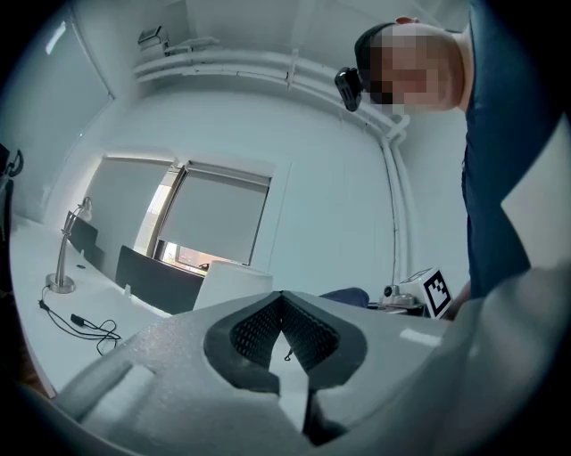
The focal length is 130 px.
> Camera-to-pixel (287, 227) range? In centimetres, please.
78.2
> What depth would a depth sensor at the camera report for the shade near (234, 280)? In centimetres, please.
19.6
> what is distance of pixel (226, 120) to the camera
In centimetres, please.
92.2
> How far away from the viewer does pixel (171, 202) sit? In centimetres, please.
87.6
> Is pixel (302, 102) in front of pixel (406, 272), as seen from the camera? (yes/no)
No
> From this vantage point, how far off is pixel (396, 180)? In centimetres, please.
108.4
> From this vantage point, how far off is pixel (162, 221)? In centimetres, please.
82.9
> How far apart are pixel (171, 202) and the shade near (234, 280) in real space, point to point? In centimetres, please.
109.7
